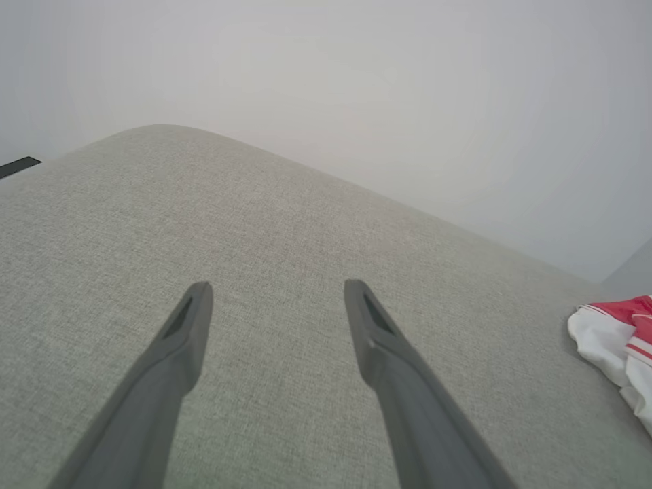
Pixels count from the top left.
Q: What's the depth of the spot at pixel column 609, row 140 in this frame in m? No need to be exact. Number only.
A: 0.57
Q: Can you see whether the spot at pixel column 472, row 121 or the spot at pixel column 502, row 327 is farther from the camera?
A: spot at pixel column 472, row 121
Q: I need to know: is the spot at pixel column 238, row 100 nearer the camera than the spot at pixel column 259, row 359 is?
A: Nope.
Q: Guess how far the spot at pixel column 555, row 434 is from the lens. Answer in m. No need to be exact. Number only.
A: 0.23
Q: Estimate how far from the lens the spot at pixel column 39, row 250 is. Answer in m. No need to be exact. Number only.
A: 0.20
